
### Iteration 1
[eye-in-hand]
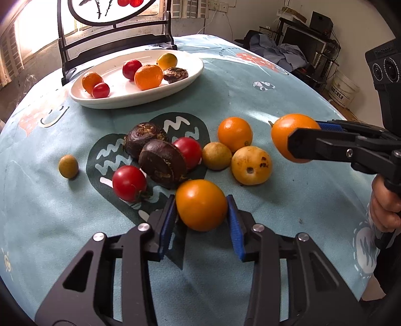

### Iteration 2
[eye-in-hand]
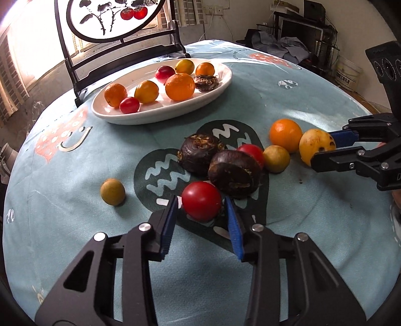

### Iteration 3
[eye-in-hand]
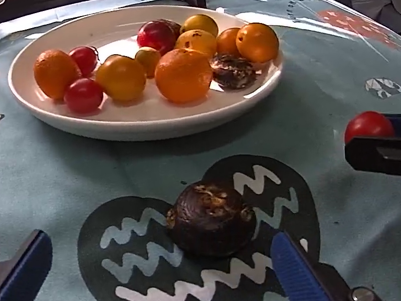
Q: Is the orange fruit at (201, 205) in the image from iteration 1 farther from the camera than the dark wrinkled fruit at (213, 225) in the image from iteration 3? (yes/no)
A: no
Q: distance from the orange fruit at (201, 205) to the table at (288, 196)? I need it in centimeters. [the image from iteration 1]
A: 9.9
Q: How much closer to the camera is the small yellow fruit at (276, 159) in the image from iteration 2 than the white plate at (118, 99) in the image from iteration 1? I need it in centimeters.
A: 2.4
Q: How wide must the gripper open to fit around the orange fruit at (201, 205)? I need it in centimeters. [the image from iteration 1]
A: 3.6
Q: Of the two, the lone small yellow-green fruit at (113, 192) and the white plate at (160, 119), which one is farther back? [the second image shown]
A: white plate
